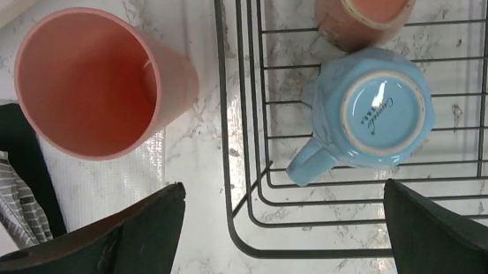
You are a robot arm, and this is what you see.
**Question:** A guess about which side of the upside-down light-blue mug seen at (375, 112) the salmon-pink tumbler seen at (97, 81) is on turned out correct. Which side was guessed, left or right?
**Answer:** left

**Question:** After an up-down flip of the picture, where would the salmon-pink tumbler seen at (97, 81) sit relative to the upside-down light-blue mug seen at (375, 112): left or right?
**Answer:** left

